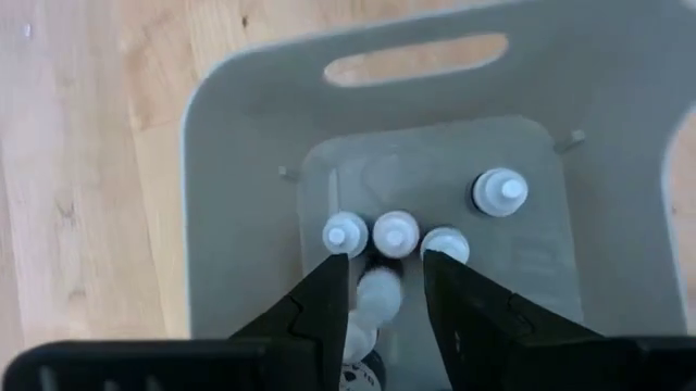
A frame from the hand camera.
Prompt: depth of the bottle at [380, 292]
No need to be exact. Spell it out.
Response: one hundred thirty-four millimetres

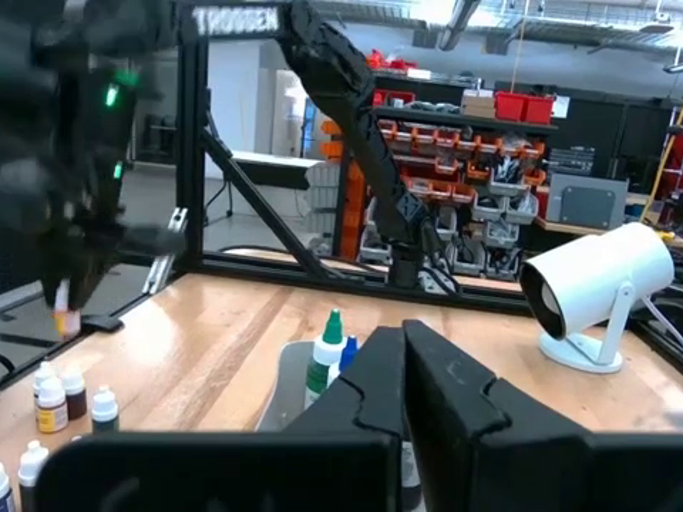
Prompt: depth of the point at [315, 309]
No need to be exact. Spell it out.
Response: six hundred seventy-five millimetres

